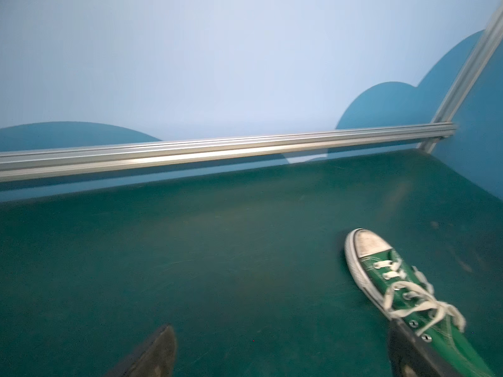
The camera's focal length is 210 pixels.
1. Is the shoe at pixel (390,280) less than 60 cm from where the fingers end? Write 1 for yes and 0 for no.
1
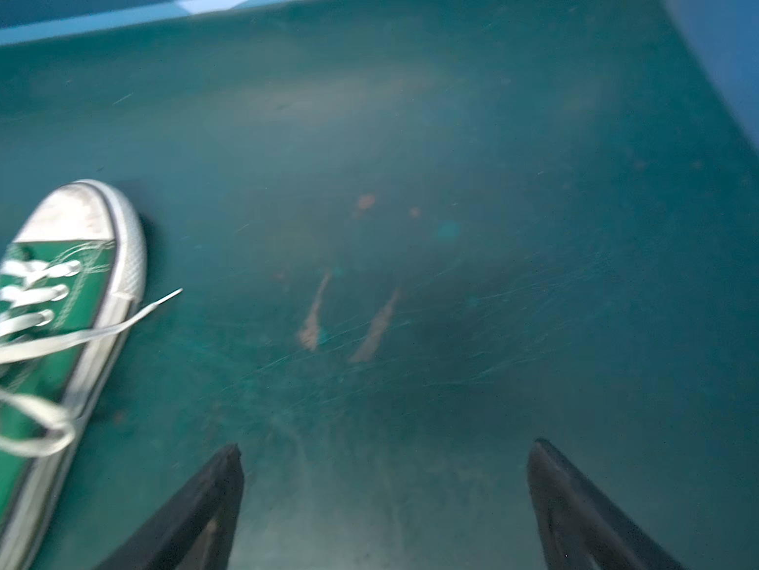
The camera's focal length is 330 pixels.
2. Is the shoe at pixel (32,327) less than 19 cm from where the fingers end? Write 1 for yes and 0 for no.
0
